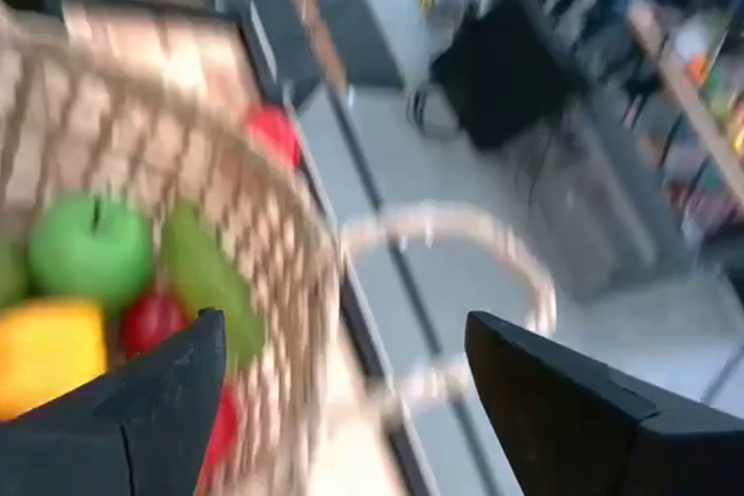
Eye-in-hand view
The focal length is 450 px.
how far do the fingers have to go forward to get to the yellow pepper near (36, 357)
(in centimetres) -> 12.2 cm.
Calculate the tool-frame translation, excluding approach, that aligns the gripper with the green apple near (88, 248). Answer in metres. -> Left 0.152 m, down 0.043 m.
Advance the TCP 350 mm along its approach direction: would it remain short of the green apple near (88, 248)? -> No.
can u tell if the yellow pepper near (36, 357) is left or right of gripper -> Left.
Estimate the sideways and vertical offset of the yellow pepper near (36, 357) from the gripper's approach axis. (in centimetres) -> Left 16.9 cm, down 9.3 cm.
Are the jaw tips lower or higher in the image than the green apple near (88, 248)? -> Lower.
